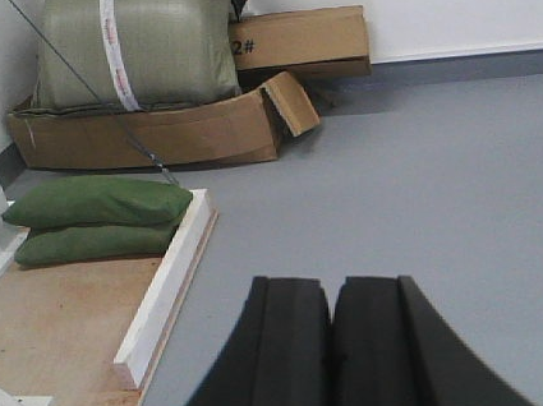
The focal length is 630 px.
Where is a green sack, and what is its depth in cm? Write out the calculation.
Location: (72, 201)
Opposite edges: (14, 203), (190, 198)
Size in pixels = sqrt((190 - 14)^2 + (203 - 198)^2) = 176 px
Real size: about 46.0 cm
Distance from the camera = focal length * real size / size in pixels = 630 * 46.0 / 176 = 164.7 cm
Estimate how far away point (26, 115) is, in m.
2.052
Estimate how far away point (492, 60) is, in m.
2.458
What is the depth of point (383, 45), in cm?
246.5
